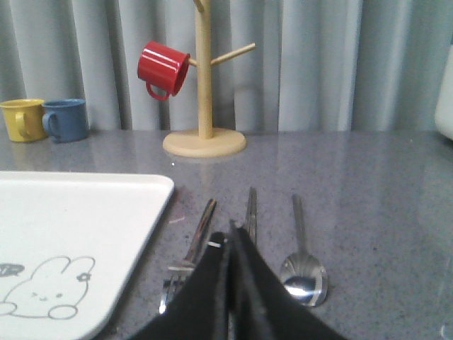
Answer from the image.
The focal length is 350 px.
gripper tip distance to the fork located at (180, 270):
7 inches
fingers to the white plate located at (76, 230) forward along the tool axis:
8 inches
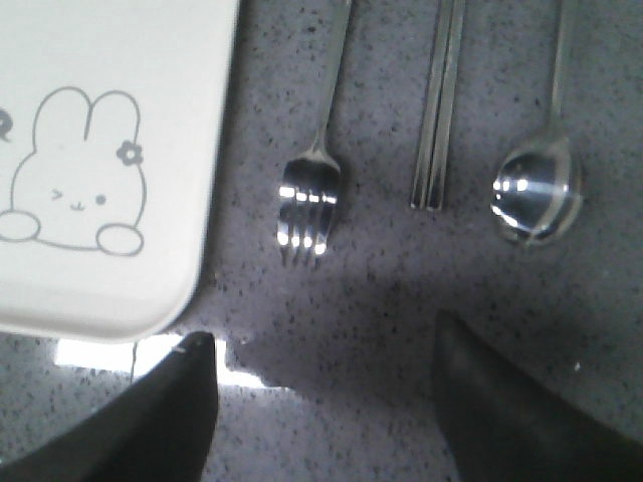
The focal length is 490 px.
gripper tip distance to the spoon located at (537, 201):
5 inches
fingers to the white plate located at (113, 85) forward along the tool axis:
5 inches
